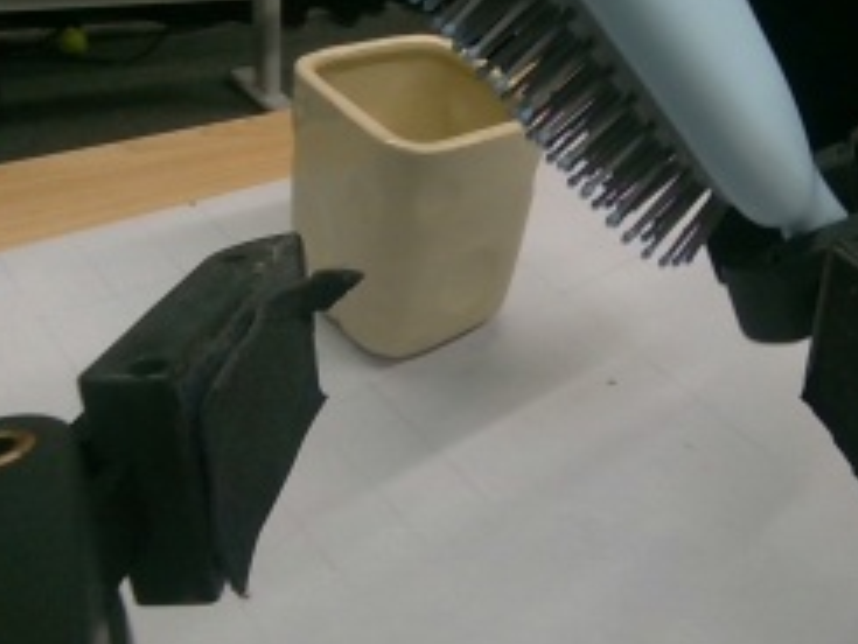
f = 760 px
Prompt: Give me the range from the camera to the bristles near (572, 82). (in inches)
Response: 5.6

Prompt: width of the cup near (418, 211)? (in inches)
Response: 3.8

